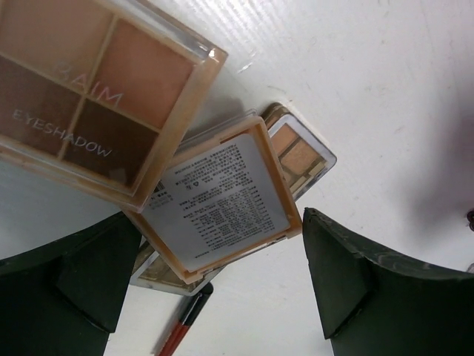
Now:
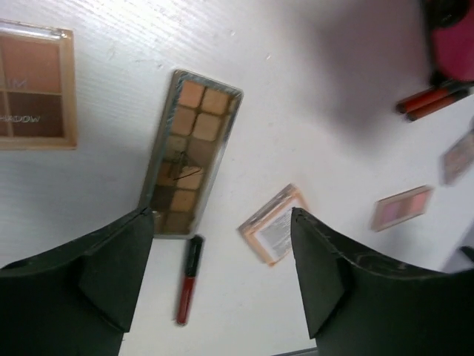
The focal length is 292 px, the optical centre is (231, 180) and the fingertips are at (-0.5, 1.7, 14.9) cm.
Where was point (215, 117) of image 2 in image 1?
[289, 175]
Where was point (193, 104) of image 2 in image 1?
[277, 150]
